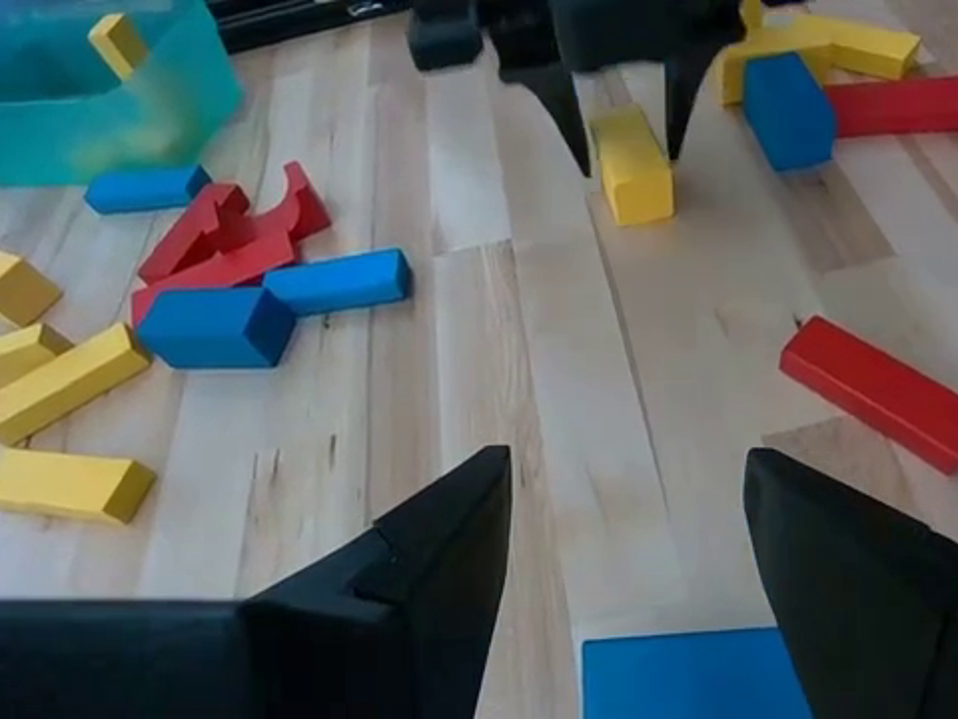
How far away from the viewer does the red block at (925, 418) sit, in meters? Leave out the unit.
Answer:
0.236
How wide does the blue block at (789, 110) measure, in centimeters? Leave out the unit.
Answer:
3.9
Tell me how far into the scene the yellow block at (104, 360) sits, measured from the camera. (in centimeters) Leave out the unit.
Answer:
32.2
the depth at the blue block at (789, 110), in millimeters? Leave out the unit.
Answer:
324
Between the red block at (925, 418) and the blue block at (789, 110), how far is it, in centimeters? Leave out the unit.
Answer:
17.3
